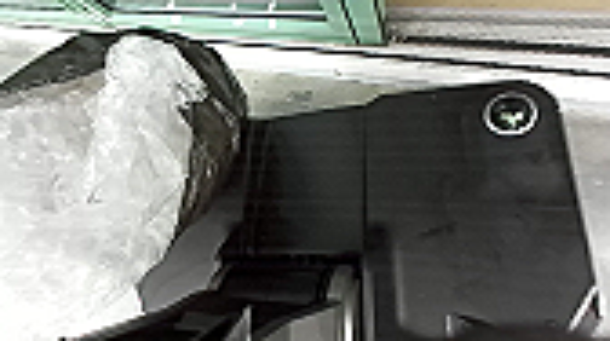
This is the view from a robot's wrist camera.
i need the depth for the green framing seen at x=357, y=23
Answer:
Close to 72.2 cm.
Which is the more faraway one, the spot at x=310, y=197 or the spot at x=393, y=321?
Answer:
The spot at x=310, y=197 is the more distant one.
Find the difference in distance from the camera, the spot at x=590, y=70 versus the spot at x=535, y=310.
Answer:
Roughly 26.1 cm.
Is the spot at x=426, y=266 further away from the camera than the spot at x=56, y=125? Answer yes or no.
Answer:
Yes
